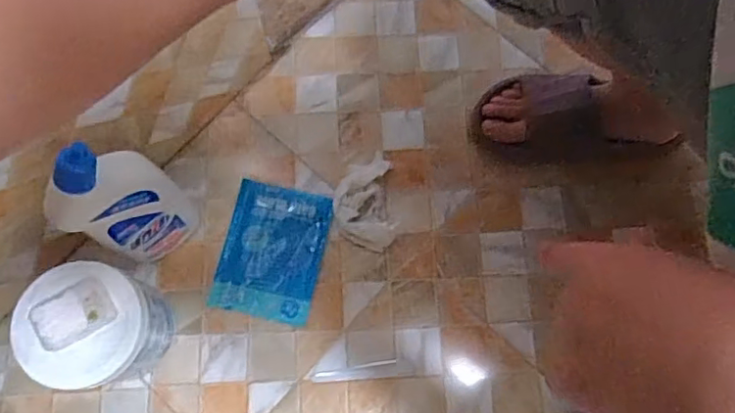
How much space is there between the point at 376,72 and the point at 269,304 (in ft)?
1.028

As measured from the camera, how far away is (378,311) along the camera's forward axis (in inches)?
25.48

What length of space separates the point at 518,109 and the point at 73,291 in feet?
1.664

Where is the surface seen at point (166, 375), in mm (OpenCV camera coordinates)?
(-220, 185, 626)

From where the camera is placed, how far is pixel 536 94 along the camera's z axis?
679 mm

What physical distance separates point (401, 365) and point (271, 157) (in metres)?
0.285

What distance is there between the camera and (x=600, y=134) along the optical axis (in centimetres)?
66.2

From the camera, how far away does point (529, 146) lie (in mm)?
667

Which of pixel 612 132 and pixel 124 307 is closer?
pixel 124 307

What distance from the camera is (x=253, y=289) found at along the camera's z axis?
25.41 inches

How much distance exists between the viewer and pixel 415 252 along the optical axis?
26.10 inches

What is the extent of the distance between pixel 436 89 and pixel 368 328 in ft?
1.001

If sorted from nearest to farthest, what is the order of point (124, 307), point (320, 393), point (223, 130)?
point (124, 307) → point (320, 393) → point (223, 130)

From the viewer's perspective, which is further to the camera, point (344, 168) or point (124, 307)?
point (344, 168)

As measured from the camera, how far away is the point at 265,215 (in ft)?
2.182

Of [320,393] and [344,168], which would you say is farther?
[344,168]

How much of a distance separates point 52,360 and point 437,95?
502 millimetres

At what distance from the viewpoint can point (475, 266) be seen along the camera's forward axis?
0.668 meters

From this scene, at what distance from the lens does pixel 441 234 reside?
2.201 feet

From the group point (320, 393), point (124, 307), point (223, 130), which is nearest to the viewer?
point (124, 307)

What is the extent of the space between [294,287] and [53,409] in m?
0.287

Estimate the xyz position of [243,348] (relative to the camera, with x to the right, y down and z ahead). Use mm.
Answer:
(-137, 158, 633)

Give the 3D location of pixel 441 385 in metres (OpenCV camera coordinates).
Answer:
(0.082, 0.197, 0.631)
